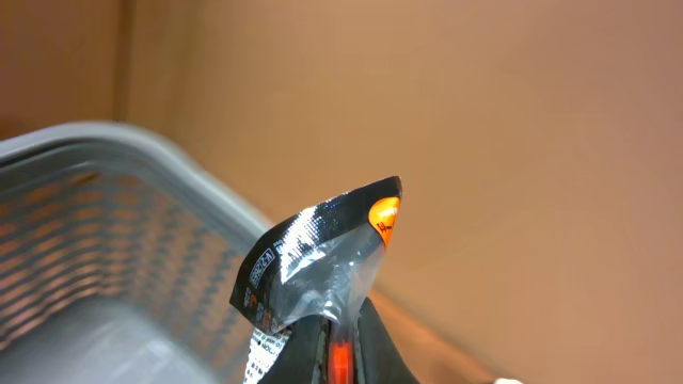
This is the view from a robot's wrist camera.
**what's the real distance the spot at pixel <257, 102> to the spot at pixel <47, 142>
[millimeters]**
I'd say 357 mm.

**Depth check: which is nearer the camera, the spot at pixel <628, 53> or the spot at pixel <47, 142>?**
The closer one is the spot at pixel <47, 142>.

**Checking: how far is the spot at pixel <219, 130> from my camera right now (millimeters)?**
I'd estimate 651 mm.

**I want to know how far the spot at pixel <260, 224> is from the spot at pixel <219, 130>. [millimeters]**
I'd say 402 mm.

